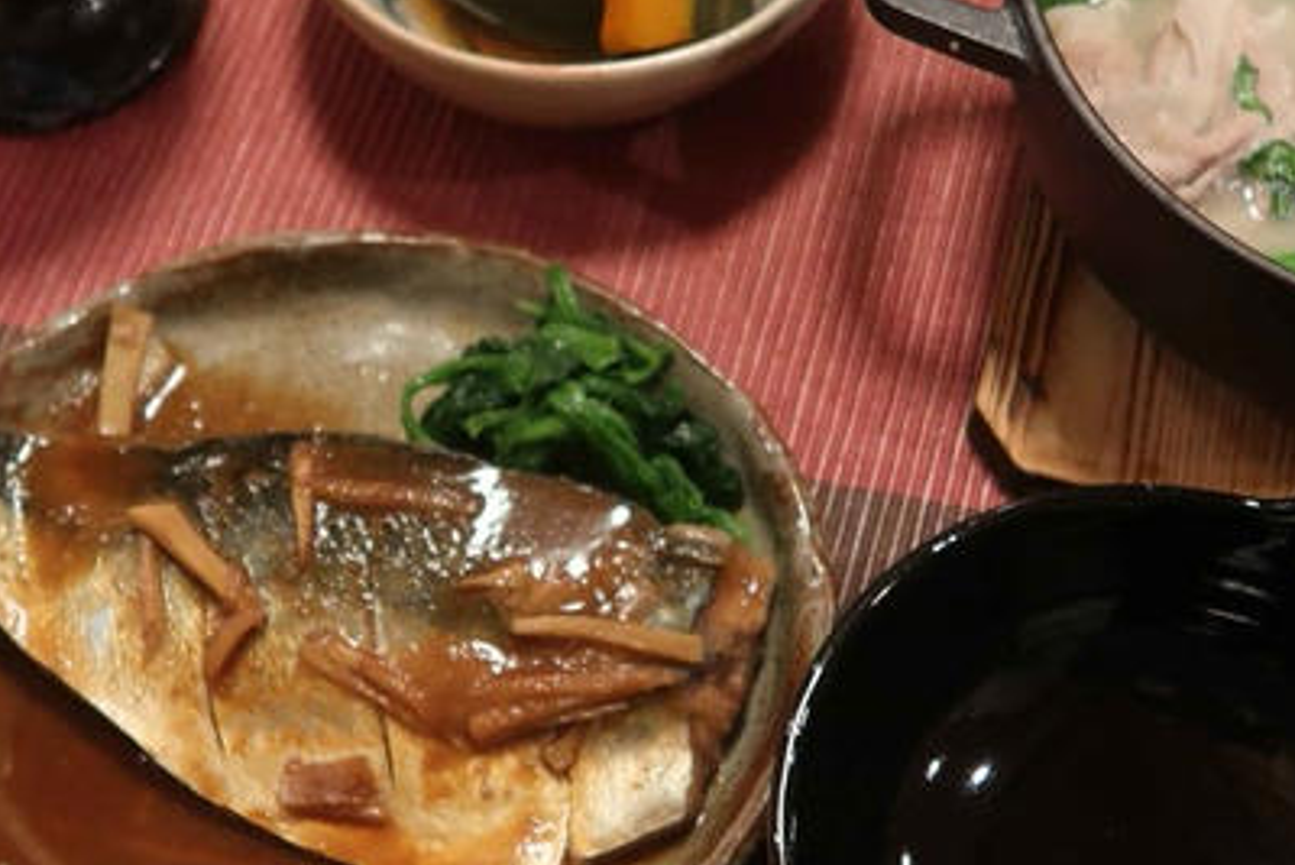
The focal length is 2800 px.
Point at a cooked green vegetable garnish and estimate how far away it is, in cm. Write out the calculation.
Pixel: (581, 413)
Edges: (422, 370), (743, 481)
Apparent span = sqrt((743 - 422)**2 + (481 - 370)**2) = 340 px
Real span ~ 7.3 cm
Distance from the camera = focal length * real span / apparent span = 2800 * 7.3 / 340 = 60.1 cm
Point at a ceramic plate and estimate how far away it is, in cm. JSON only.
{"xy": [195, 860], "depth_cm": 57.2}
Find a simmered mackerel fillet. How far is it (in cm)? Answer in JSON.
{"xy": [367, 636], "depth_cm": 57.9}
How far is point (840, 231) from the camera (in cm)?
64.6
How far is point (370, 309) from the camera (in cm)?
62.9
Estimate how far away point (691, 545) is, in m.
0.575
